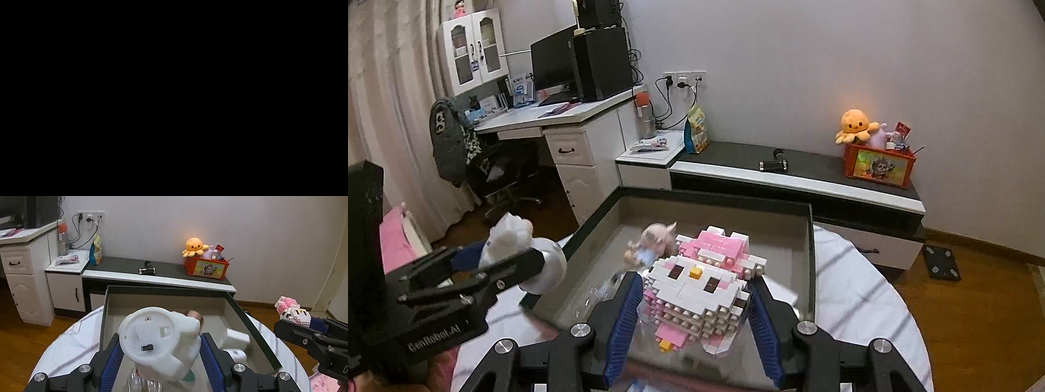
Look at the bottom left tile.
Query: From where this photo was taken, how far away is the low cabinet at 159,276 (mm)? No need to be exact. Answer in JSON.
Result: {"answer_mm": 1195}
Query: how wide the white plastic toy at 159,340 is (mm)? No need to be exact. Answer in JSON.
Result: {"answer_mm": 55}
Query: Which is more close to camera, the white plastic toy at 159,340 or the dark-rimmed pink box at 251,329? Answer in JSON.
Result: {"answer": "white plastic toy"}
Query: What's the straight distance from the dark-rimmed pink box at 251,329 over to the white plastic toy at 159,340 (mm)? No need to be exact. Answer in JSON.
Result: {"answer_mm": 270}
